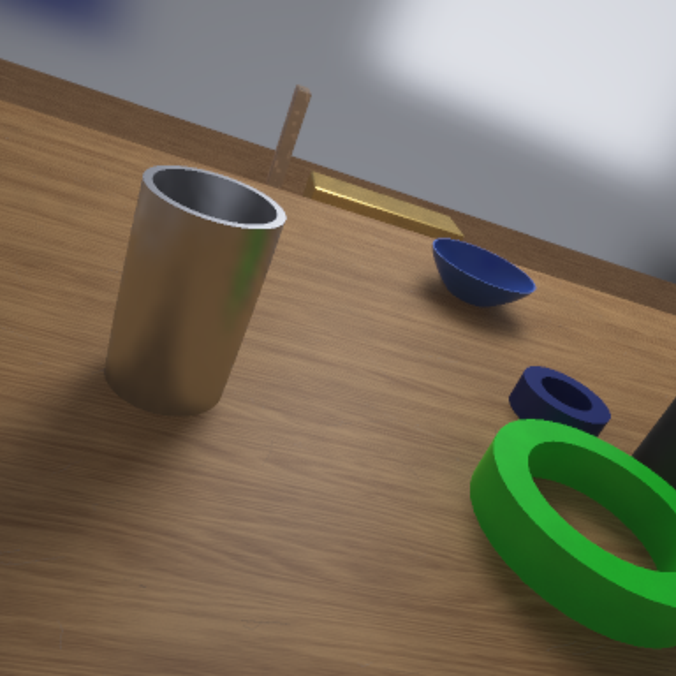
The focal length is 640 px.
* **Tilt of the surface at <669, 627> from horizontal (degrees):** 90 degrees
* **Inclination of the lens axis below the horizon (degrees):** 26 degrees
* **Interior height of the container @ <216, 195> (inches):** 3.3 inches
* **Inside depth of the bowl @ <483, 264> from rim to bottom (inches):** 0.9 inches
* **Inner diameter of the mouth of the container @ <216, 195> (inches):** 1.9 inches
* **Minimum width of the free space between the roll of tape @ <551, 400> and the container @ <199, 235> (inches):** 7.0 inches
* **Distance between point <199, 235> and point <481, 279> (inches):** 14.4 inches
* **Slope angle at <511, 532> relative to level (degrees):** 90 degrees
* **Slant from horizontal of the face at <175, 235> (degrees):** 90 degrees
